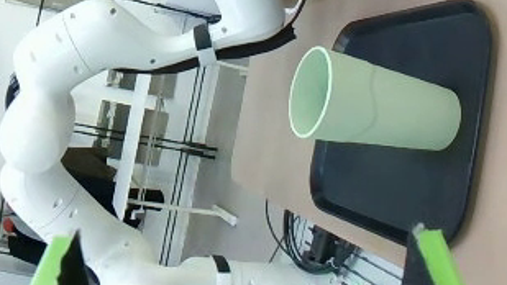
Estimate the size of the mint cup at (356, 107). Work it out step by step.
Real size ≈ 17.5 cm
Endpoints: (290, 85), (452, 139)
Size in pixels = √((452 − 290)² + (139 − 85)²) = 171 px
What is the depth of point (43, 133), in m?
0.84
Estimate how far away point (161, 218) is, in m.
4.19
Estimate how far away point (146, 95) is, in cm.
394.4
